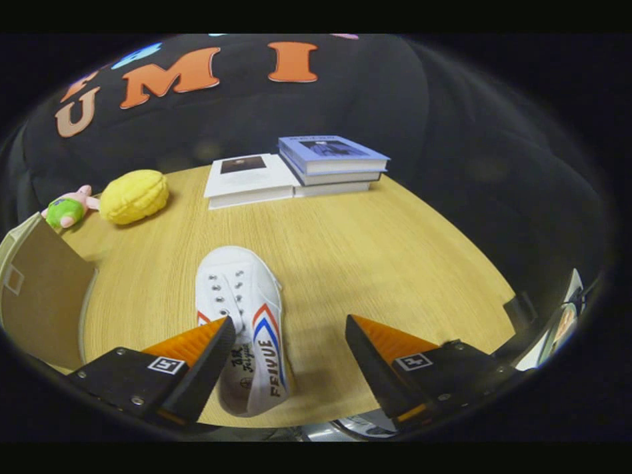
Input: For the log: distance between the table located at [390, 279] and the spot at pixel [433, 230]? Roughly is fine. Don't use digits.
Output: fifteen centimetres
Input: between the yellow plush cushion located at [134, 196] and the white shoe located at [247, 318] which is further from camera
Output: the yellow plush cushion
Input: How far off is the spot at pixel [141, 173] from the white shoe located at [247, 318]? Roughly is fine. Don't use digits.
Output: thirty-three centimetres
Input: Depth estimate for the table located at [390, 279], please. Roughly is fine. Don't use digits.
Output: twenty centimetres
